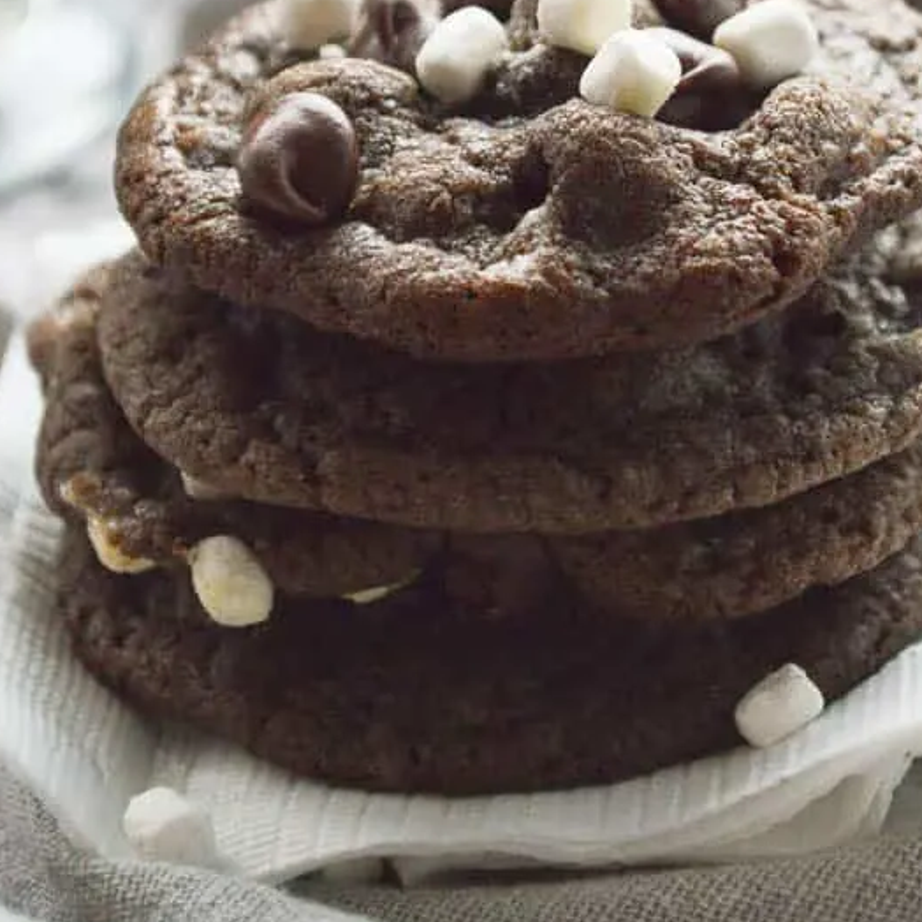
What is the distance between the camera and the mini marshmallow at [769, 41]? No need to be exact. 34 centimeters
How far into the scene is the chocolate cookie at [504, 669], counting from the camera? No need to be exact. 34 centimeters
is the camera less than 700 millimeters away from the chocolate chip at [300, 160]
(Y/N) Y
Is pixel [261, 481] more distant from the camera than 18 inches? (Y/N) N
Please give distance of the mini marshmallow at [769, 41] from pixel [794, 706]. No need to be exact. 6 centimeters
